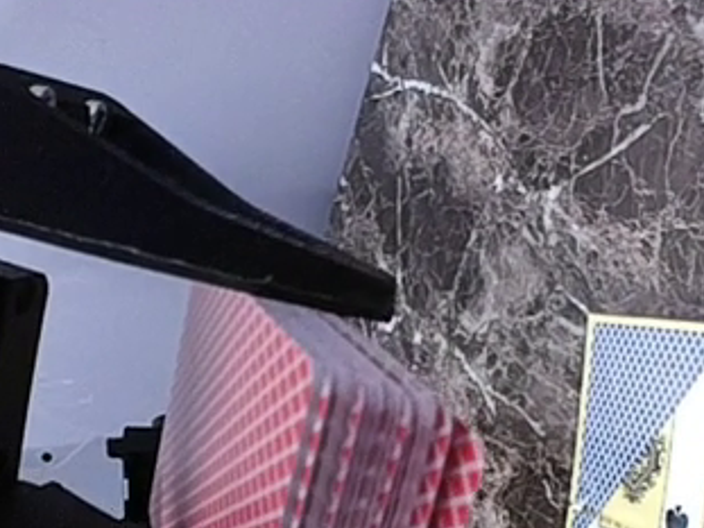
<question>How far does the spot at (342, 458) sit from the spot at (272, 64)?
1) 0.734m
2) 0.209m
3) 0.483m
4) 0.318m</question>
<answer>3)</answer>
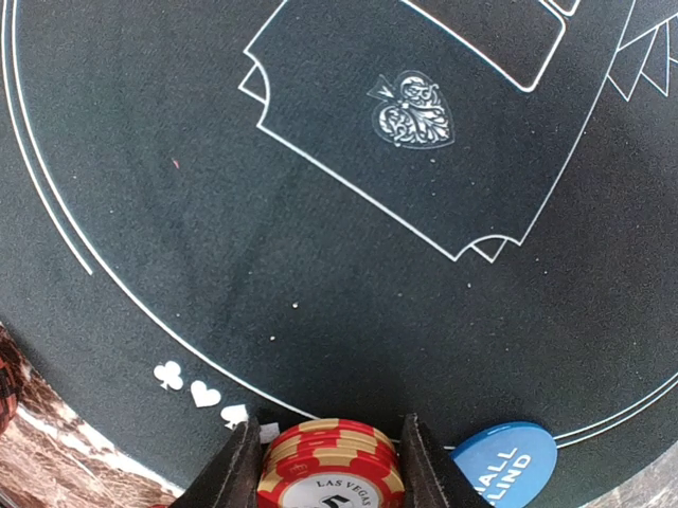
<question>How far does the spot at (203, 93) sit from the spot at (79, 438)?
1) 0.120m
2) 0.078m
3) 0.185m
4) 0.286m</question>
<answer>1)</answer>
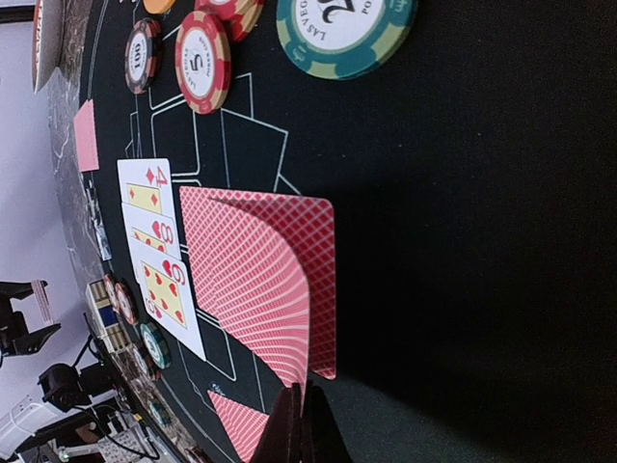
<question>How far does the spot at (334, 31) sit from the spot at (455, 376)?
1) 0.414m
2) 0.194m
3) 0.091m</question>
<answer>3)</answer>
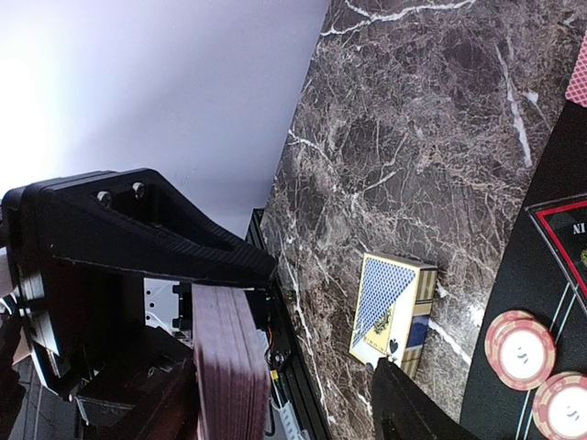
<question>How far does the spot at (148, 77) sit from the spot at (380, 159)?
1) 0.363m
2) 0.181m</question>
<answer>1)</answer>
